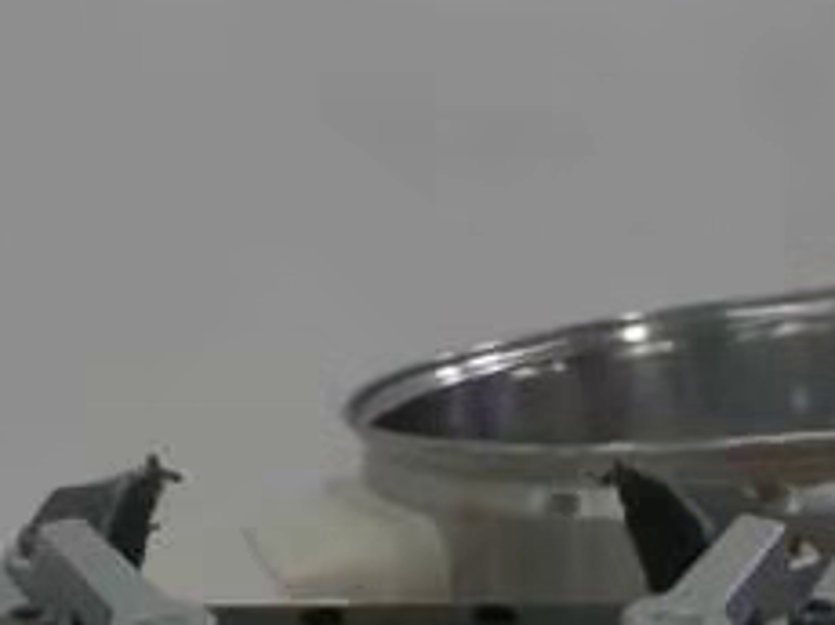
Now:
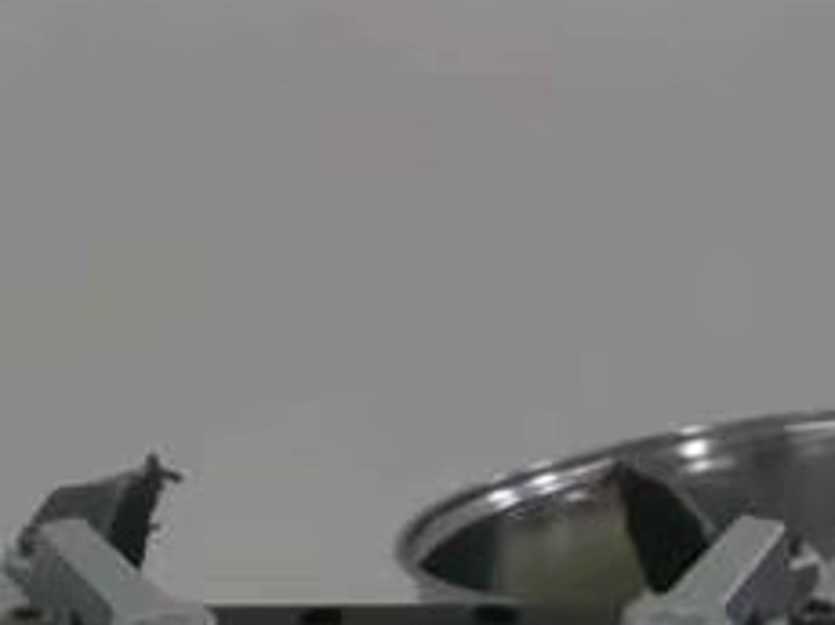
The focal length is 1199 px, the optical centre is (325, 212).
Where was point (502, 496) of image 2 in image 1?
[449, 372]
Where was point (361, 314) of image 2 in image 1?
[316, 210]
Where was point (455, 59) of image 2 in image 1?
out of view
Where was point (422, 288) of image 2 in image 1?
[377, 185]
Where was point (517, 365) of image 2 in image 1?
[469, 261]
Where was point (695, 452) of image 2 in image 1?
[636, 336]
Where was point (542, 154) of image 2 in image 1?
[497, 54]
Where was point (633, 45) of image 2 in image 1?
out of view
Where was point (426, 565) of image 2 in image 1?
[373, 423]
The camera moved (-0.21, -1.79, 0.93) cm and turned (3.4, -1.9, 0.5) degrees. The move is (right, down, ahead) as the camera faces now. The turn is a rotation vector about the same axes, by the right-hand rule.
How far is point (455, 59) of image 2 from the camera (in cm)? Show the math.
Match in image 1: out of view, so can't triangulate
Estimated depth: about 70.2 cm
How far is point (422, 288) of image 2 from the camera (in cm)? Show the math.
Match in image 1: (377, 185)
Lens distortion: small
Corrected for the turn = (377, 185) rotated by (-3.4, 1.9, -0.5) degrees = (417, 256)
Disparity in y = 256 - 288 = -32 px
Pixels from centre = 256 - 212 = 44 px
Depth = (focal length * move down - pixels from centre * move ahead) / disparity = (1199 * (-1.79) - 44 * 0.93) / (-32) = (-2146.21 - 40.92) / (-32) = -2187.13 / (-32) = 68.3 cm
